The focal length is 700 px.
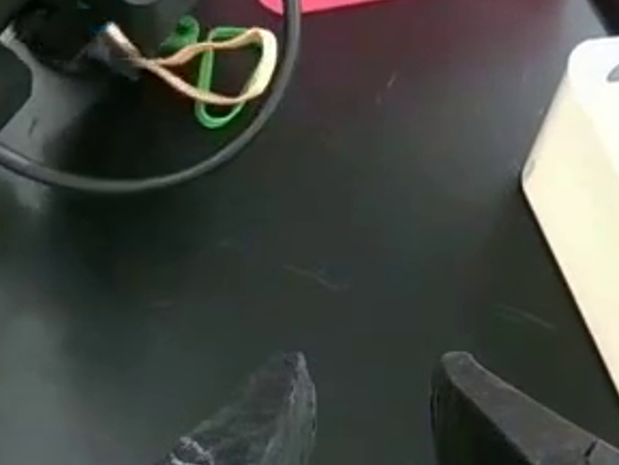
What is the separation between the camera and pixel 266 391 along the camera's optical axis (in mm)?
88

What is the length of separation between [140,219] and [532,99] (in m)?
0.239

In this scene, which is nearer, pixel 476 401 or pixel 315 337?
pixel 476 401

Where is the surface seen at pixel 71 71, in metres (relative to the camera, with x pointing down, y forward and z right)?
(-0.087, 0.387, -0.130)

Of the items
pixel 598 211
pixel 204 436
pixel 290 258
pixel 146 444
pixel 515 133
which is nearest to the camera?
pixel 204 436

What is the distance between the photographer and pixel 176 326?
0.319 meters

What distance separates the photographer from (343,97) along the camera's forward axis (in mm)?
401

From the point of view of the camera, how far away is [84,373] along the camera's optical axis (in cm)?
30.2

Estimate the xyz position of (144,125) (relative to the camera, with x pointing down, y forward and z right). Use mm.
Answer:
(-56, 375, -87)

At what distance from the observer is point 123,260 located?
1.090ft

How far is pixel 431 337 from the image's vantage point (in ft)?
1.086

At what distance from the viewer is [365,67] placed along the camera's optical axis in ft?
1.362

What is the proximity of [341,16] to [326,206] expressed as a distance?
0.140 m

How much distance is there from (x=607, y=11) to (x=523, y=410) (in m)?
0.450

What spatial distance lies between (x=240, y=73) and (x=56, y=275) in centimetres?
15.5

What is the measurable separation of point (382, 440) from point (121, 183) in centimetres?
17.0

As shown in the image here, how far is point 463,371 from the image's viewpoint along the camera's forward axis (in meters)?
0.095

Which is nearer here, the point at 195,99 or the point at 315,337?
the point at 315,337

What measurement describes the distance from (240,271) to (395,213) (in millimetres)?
87

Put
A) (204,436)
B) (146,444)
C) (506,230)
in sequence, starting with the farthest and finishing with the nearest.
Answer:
(506,230), (146,444), (204,436)

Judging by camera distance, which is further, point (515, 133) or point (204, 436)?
point (515, 133)

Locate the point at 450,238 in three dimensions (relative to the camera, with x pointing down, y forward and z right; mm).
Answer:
(4, 361, 73)

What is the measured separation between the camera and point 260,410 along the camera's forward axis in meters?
0.081
